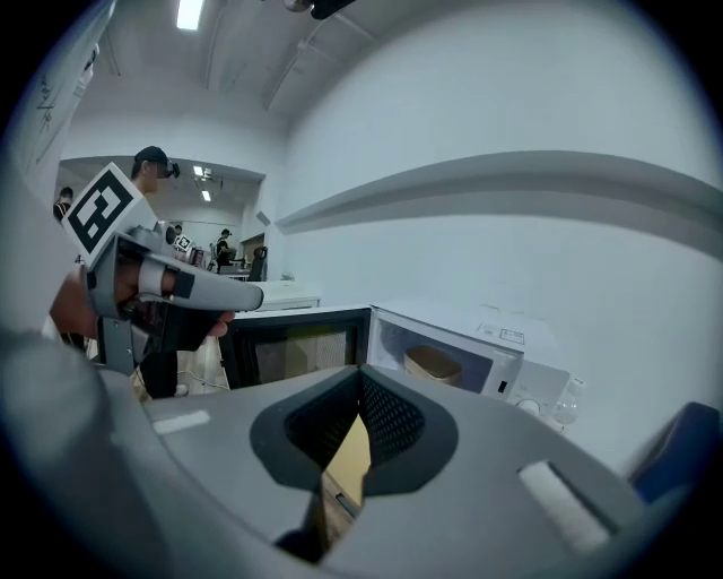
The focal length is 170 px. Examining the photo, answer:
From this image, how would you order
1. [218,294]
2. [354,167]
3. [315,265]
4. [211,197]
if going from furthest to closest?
[211,197], [315,265], [354,167], [218,294]

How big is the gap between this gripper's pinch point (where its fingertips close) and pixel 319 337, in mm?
301

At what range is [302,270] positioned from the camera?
1734 mm

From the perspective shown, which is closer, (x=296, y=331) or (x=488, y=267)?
(x=296, y=331)

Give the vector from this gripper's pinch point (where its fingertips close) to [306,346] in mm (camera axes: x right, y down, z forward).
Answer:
(-120, 89, 267)

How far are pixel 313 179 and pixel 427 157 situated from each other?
1.017 metres

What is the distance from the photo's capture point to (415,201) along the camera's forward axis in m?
0.763

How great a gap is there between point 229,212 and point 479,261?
602.8 cm

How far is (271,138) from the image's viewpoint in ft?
5.929

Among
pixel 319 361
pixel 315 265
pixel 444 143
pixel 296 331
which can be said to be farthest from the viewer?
pixel 315 265

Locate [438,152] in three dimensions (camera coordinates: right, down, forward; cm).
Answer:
(28.2, -48.5, 49.6)

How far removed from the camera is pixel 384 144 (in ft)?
2.233

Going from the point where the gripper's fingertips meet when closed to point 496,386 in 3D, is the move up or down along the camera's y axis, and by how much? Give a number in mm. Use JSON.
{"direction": "down", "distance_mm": 125}

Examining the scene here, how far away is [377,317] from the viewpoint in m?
0.438

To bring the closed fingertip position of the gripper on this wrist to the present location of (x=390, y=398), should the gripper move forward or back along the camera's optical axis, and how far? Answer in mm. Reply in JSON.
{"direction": "back", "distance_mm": 27}

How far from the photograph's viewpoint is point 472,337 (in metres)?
0.263

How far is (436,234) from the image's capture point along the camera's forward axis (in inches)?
27.25

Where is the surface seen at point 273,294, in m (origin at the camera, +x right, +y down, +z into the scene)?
(-0.701, 0.075, 1.282)

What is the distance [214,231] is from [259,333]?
5706 mm

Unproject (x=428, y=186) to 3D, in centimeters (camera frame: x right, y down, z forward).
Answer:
(31.5, -46.3, 70.0)

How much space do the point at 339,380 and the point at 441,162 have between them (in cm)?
70.7

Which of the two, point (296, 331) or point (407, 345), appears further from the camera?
point (407, 345)

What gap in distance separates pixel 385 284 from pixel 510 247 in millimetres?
595

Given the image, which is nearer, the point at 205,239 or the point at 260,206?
the point at 260,206

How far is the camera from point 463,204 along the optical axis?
23.31 inches

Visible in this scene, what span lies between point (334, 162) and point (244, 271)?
2649 millimetres

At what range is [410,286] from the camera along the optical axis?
79.8 cm
